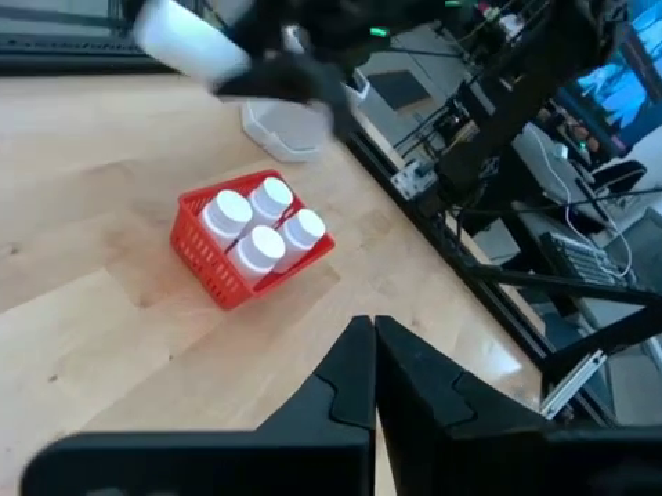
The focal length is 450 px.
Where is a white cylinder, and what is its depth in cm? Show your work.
Pixel: (303, 228)
Opposite edges: (279, 227), (306, 253)
Size in the image = √((306 - 279)² + (253 - 227)²) = 37 px
True size ≈ 3.8 cm
Distance from the camera = focal length · true size / size in the image = 450 · 3.8 / 37 = 46.2 cm
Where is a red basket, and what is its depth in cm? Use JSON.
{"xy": [192, 242], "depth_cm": 40.0}
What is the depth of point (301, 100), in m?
0.35
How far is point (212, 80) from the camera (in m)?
0.36
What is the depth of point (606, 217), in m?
1.37
